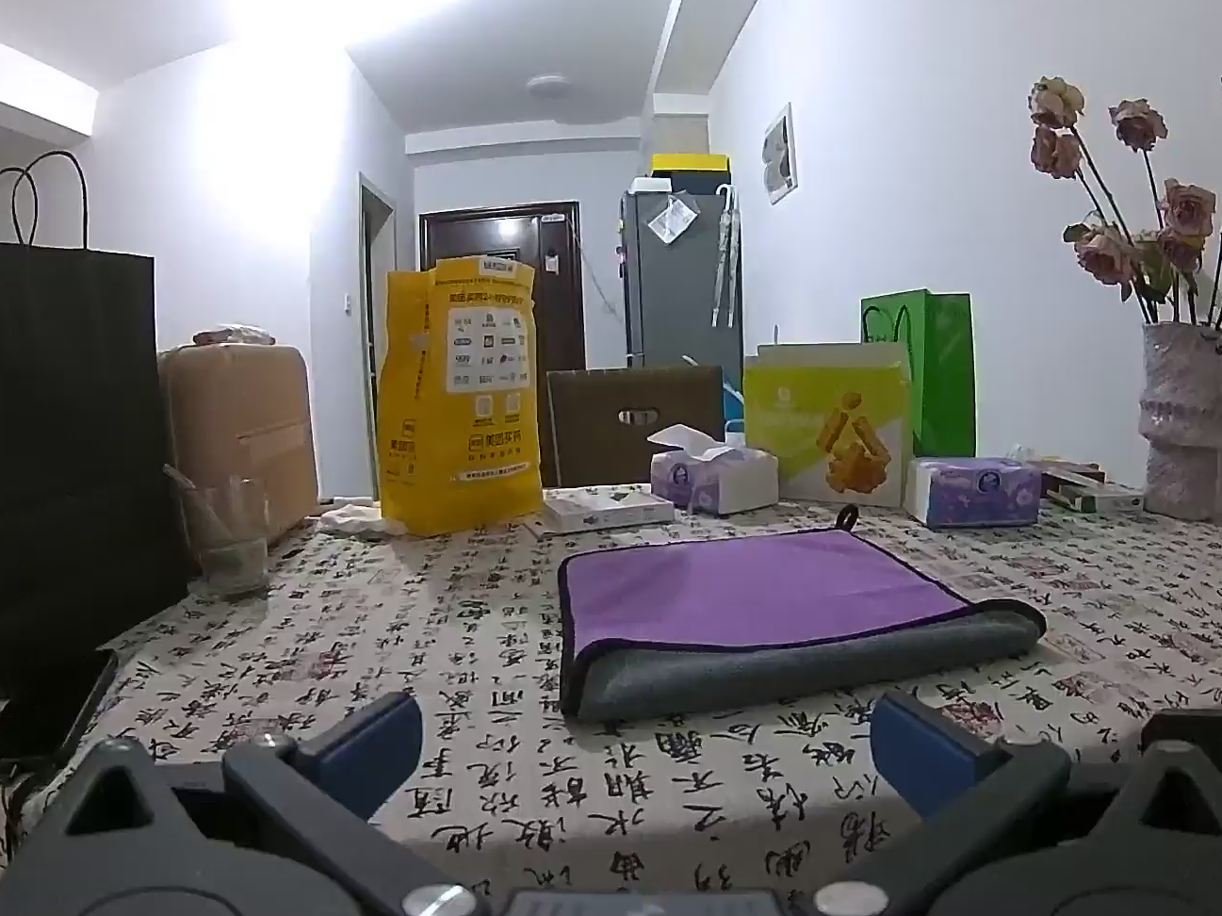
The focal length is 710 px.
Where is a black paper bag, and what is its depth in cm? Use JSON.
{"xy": [57, 324], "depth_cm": 37.4}
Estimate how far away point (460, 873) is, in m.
0.25
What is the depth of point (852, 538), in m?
0.65
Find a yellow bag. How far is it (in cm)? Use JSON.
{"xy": [455, 426], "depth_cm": 73.3}
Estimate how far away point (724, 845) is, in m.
0.26
